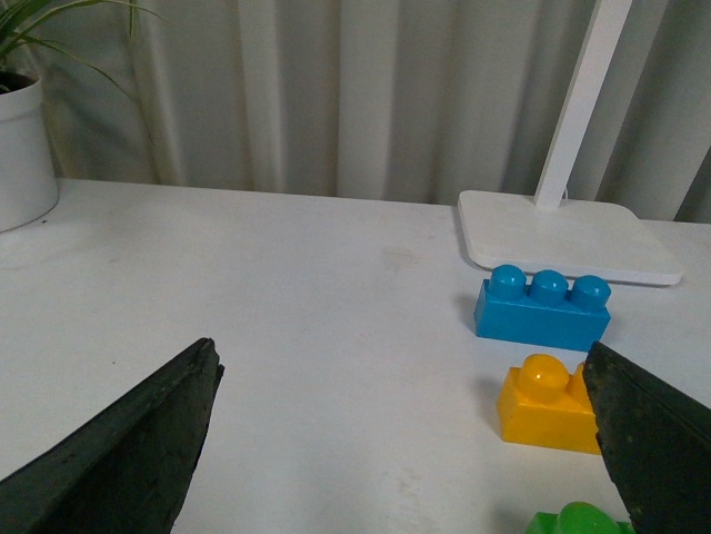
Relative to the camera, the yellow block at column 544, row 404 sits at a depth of 0.262 meters.
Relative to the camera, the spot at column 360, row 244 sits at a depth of 0.486 meters.
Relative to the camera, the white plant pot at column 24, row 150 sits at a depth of 0.453 meters.
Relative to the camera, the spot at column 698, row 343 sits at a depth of 0.375 meters.
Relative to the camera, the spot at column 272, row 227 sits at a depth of 0.510 meters.
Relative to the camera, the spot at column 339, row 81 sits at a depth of 0.564 meters.
